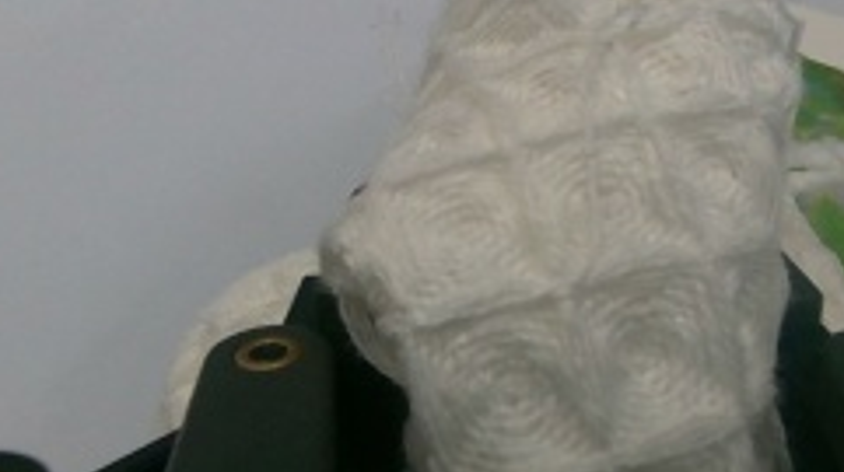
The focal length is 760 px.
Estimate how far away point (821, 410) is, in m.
0.073
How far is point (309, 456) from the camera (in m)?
0.062
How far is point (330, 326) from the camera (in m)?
0.087
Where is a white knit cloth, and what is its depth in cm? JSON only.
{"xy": [555, 274], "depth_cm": 7.3}
